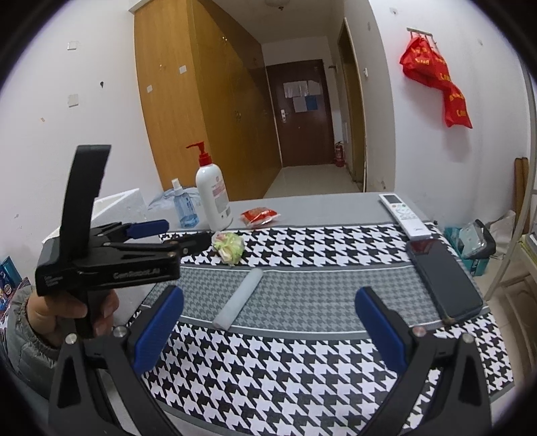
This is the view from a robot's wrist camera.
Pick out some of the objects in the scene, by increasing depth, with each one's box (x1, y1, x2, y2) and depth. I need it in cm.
white cylindrical tube: [212, 268, 263, 331]; 23.1 cm
white foam box: [42, 189, 160, 325]; 27.1 cm
white remote control: [379, 194, 432, 240]; 31.2 cm
green plastic wrapper: [212, 232, 244, 266]; 34.7 cm
white pump bottle: [187, 142, 233, 231]; 40.7 cm
red snack packet: [241, 207, 281, 228]; 43.1 cm
clear blue spray bottle: [172, 179, 199, 228]; 49.7 cm
wooden wardrobe: [134, 0, 281, 200]; 120.4 cm
red fire extinguisher: [335, 142, 345, 167]; 339.8 cm
brown door: [267, 60, 334, 167]; 354.5 cm

